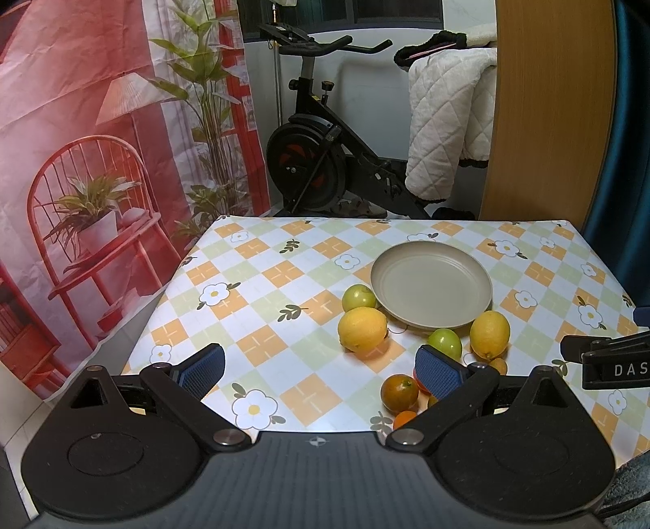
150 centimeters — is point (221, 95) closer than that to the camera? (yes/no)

Yes

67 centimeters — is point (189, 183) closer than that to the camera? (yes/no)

No

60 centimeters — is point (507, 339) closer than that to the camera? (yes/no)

Yes

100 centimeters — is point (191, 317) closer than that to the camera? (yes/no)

Yes

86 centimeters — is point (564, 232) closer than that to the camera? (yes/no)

Yes

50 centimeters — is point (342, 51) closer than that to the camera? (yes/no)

No

